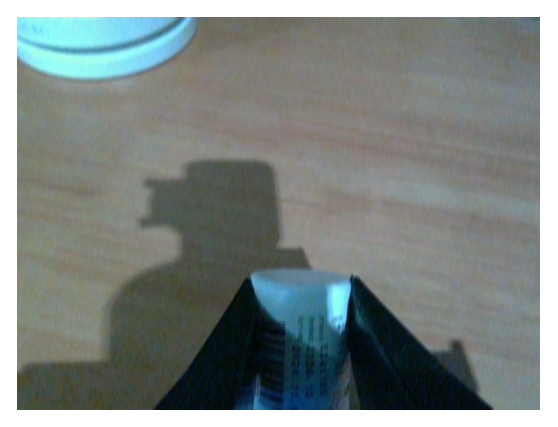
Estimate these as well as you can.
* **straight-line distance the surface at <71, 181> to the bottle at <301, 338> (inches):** 5.7
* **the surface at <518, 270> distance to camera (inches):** 6.6
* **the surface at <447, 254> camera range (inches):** 6.6
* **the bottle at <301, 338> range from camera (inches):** 3.3
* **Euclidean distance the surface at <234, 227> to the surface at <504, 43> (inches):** 9.9
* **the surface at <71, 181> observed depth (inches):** 6.8
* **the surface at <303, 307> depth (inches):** 3.3
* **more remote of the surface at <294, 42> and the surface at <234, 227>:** surface at <294, 42>
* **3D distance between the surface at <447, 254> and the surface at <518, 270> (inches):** 1.3
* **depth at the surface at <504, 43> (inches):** 10.5
